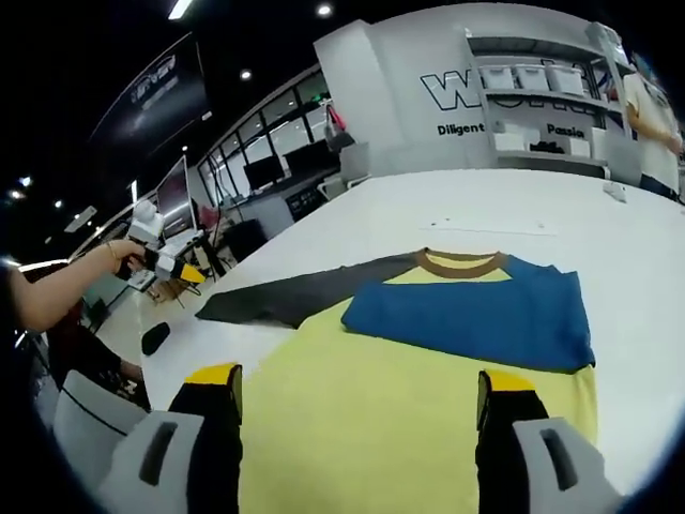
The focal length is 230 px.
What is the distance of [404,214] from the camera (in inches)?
21.10

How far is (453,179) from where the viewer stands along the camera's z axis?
28.79 inches

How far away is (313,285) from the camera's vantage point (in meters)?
0.367

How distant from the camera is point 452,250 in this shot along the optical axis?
34.8 centimetres

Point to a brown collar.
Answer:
(460, 260)

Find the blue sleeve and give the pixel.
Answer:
(470, 311)

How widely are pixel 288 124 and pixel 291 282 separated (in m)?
4.037

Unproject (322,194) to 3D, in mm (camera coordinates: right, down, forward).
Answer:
(-348, -791, 2312)

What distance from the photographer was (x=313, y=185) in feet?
7.509

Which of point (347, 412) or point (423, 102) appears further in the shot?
point (423, 102)

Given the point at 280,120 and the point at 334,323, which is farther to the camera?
the point at 280,120

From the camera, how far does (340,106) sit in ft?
7.045

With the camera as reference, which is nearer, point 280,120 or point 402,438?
point 402,438

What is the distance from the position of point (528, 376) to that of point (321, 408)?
193mm

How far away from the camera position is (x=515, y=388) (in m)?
0.072

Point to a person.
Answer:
(648,107)

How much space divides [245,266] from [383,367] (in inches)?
19.20

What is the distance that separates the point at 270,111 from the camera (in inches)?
128.86

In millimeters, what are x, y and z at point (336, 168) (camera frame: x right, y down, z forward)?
(-221, -1176, 2482)

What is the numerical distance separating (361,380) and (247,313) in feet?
0.822

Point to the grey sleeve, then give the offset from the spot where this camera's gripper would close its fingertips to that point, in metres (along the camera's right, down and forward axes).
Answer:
[290, 299], offset (-0.114, -0.006, 0.220)
